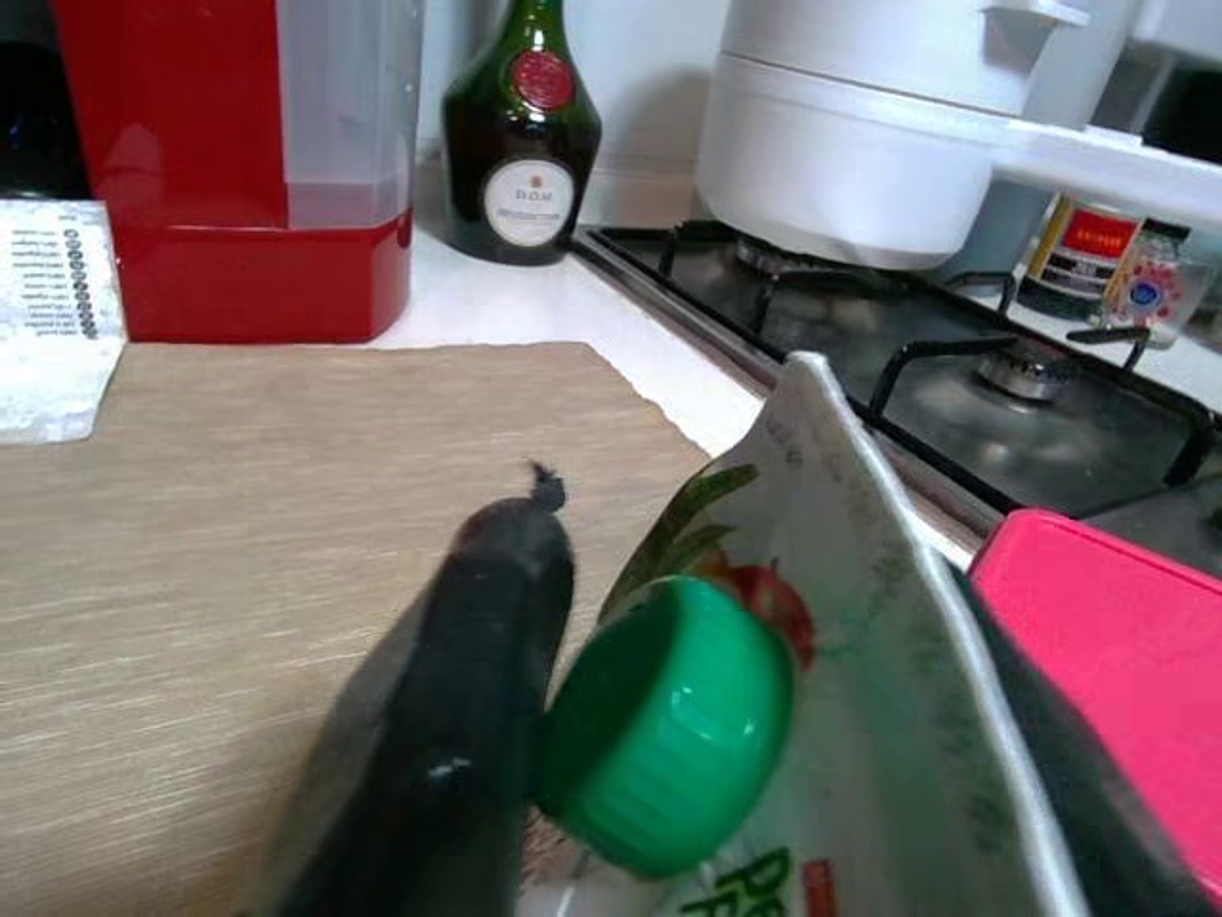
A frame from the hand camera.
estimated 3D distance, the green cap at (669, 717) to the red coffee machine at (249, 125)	0.296m.
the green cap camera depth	0.067m.
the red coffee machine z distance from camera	0.283m.
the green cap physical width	0.021m.
